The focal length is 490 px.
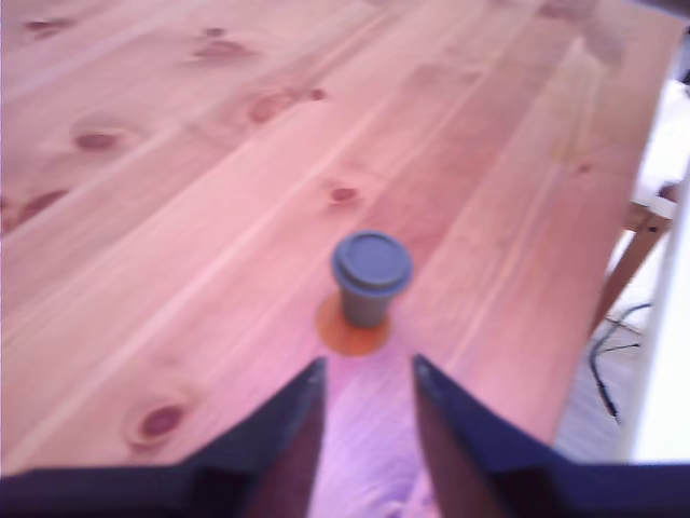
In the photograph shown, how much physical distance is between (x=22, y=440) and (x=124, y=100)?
0.728ft

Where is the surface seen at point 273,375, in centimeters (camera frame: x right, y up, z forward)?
(-3.3, -5.0, 21.7)

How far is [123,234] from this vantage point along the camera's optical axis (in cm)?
25.6

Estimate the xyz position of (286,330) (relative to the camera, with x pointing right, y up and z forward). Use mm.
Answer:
(-29, -32, 231)

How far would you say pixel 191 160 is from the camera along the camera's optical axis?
29.6 centimetres

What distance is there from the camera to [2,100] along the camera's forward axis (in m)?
0.31

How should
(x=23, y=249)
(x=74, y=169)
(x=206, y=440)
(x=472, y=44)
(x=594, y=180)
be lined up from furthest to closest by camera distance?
1. (x=472, y=44)
2. (x=594, y=180)
3. (x=74, y=169)
4. (x=23, y=249)
5. (x=206, y=440)

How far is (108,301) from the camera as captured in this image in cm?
23.1

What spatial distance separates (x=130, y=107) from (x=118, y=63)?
5.4 cm

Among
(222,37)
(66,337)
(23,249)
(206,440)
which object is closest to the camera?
(206,440)

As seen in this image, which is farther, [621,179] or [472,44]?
[472,44]

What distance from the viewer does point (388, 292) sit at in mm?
204

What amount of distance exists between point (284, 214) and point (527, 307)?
0.464 ft

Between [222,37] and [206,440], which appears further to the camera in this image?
[222,37]

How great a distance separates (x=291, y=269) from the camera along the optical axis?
0.25m

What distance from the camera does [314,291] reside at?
9.70 inches

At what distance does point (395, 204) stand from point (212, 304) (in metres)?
0.12

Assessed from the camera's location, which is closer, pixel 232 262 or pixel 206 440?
pixel 206 440

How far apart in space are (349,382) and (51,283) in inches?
5.90

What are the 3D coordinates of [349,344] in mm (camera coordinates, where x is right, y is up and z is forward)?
(1, -39, 230)

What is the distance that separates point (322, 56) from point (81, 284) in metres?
0.25

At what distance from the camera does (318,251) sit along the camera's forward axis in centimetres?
26.3

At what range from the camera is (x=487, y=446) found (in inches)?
3.19
